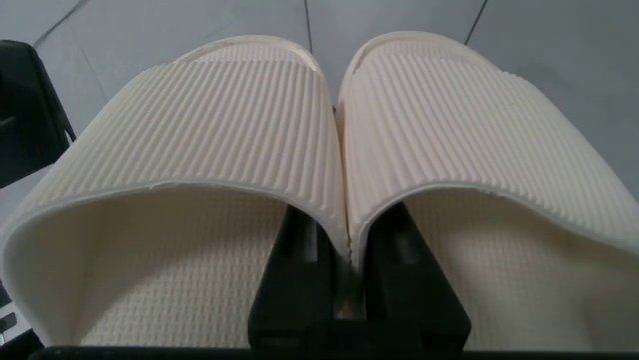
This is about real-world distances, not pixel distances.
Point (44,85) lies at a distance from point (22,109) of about 3.5 cm.
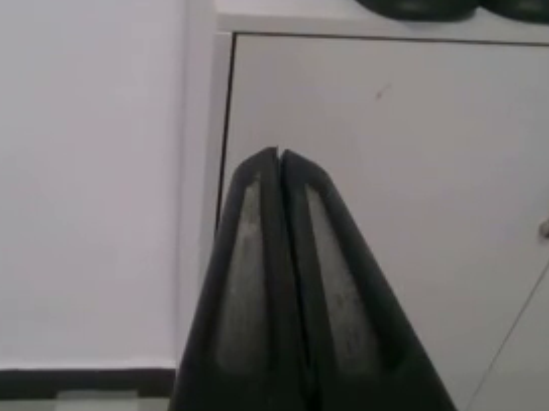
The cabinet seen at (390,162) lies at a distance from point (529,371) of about 26.2 cm.
